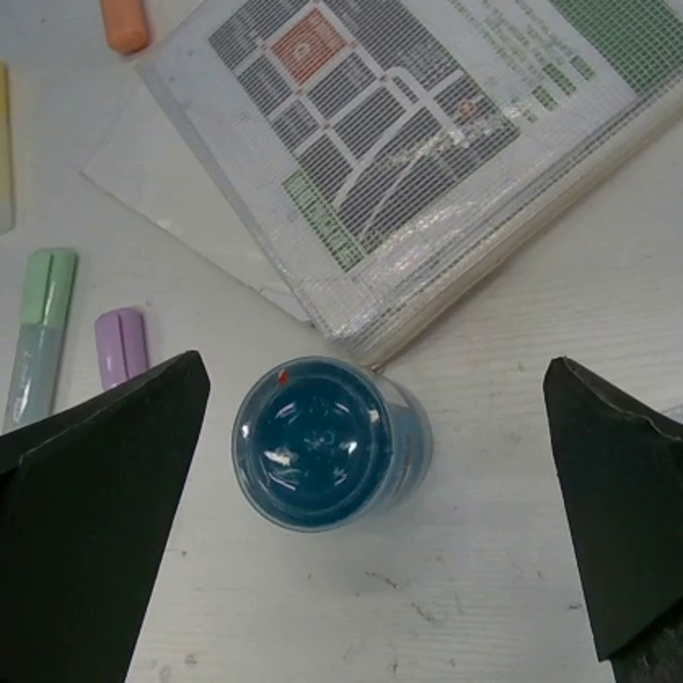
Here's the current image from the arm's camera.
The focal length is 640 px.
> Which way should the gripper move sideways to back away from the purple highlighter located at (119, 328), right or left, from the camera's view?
right
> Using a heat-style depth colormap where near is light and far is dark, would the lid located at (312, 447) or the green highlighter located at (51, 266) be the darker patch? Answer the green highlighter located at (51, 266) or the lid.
the green highlighter
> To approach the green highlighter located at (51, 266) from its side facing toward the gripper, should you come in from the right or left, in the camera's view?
right
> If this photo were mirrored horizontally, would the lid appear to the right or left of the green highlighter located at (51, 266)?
left
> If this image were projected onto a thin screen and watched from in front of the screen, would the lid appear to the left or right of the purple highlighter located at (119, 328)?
right
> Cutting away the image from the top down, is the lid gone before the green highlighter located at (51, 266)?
no
